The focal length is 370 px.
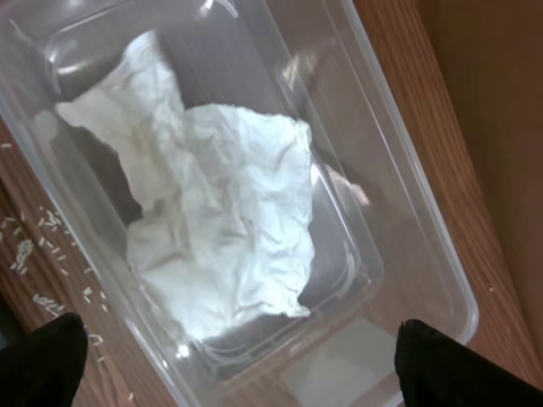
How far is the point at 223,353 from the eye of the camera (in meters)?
0.292

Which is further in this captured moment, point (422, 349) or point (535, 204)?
point (535, 204)

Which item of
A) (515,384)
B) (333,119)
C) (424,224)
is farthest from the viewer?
(333,119)

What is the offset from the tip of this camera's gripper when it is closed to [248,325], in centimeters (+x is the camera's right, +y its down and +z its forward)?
(-1.1, 6.4, 20.0)

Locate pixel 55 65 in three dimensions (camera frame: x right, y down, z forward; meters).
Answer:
(-0.149, -0.096, 0.242)

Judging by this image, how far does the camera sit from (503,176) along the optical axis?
362 millimetres

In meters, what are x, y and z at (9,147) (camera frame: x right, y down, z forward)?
(-0.178, -0.038, 0.235)

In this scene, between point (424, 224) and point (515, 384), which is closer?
point (515, 384)

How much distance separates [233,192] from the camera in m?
0.260

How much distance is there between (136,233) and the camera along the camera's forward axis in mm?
245

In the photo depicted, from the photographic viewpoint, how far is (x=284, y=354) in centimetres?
30.8

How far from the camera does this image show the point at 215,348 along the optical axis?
0.950ft

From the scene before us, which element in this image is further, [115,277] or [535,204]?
[535,204]

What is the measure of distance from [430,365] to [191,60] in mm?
260

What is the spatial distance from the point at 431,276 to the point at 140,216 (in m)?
0.209

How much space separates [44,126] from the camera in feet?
0.788

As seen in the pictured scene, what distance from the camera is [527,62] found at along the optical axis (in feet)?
0.985

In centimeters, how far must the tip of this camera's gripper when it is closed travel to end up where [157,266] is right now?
16.7

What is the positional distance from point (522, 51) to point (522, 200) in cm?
13.4

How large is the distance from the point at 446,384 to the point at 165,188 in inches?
8.14

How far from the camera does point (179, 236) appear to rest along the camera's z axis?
24.6cm

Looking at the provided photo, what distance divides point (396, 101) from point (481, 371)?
0.318 m

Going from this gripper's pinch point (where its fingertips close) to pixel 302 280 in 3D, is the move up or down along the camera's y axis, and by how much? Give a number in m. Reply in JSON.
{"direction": "down", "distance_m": 0.027}

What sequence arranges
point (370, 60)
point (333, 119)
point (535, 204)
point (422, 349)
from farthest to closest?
point (535, 204) > point (333, 119) > point (370, 60) > point (422, 349)

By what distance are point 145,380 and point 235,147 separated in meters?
0.190

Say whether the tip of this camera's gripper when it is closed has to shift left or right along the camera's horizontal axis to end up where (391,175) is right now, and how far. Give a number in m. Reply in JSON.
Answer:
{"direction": "right", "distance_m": 0.086}

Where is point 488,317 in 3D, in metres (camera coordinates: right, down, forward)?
(0.226, 0.119, 0.398)
